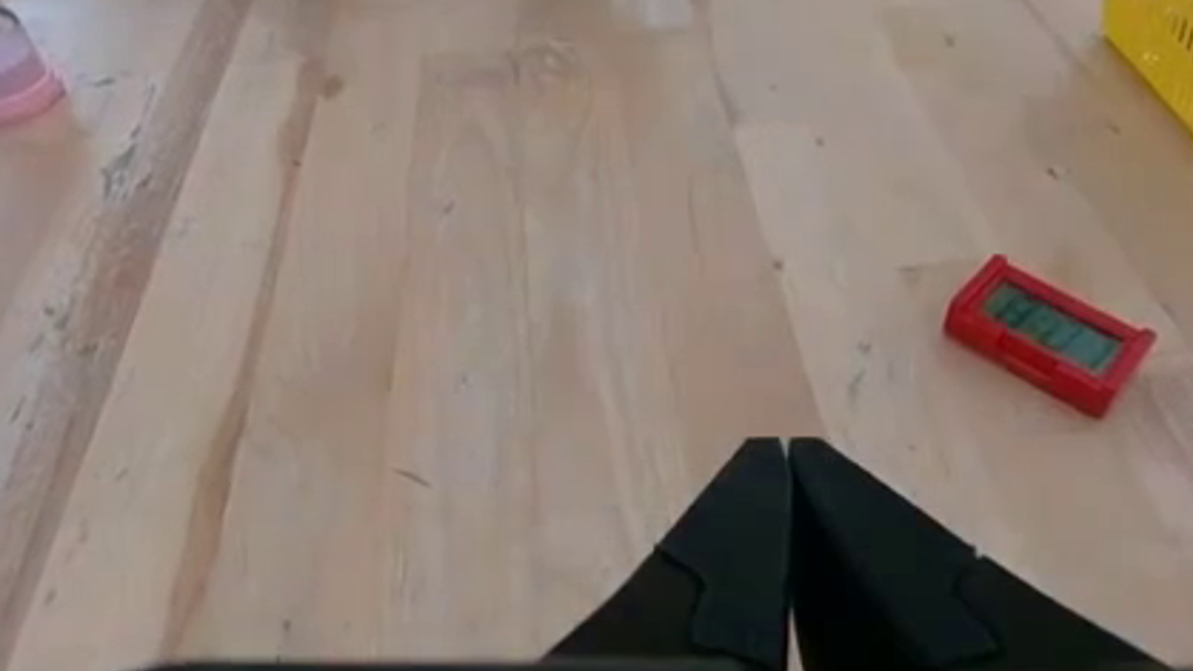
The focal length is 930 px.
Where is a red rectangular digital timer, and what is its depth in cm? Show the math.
Pixel: (1040, 329)
Edge pixels: (966, 286), (1128, 378)
Size in pixels = √((1128 - 966)² + (378 - 286)²) = 186 px
Real size ≈ 6.1 cm
Depth = focal length × real size / size in pixels = 930 × 6.1 / 186 = 30.5 cm
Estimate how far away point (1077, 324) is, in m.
0.324
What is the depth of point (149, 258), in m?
0.355
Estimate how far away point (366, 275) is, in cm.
35.1
